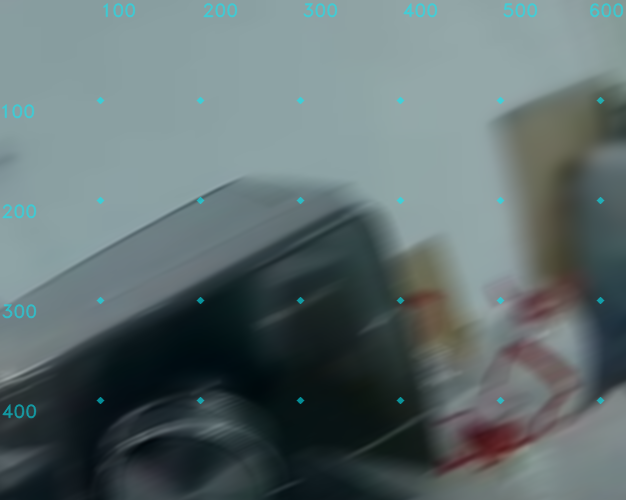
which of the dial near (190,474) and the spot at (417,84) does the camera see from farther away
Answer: the spot at (417,84)
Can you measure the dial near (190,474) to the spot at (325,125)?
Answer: 90.3 centimeters
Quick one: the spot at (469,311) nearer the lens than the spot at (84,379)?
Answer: no
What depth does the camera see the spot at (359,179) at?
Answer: 95.8 centimeters
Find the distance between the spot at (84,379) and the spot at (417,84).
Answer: 106.5 centimeters
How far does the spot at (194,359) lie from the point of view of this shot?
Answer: 10.5 centimeters
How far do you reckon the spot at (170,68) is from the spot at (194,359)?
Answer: 85.9 centimeters
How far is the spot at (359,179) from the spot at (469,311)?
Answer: 59.5 centimeters
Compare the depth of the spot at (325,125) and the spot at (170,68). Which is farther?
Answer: the spot at (325,125)
